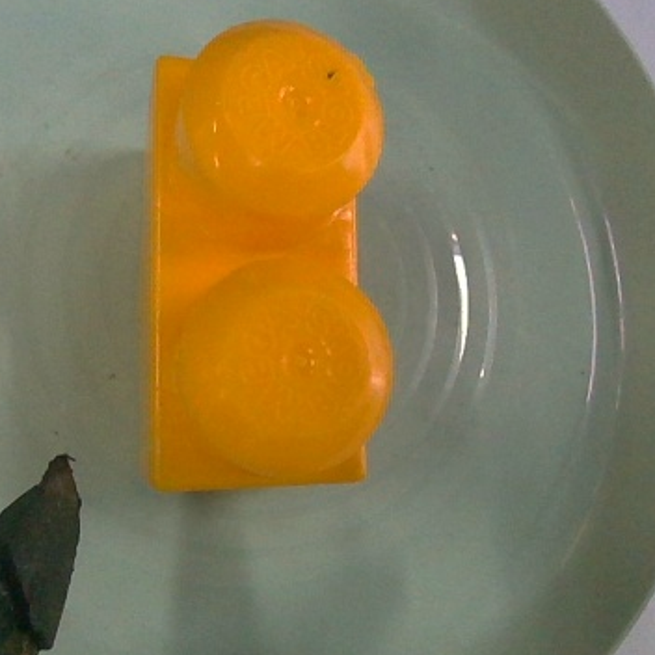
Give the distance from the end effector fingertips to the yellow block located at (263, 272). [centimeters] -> approximately 3.6 cm
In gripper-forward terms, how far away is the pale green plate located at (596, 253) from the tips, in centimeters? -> approximately 7.4 cm
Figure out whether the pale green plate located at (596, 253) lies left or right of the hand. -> right
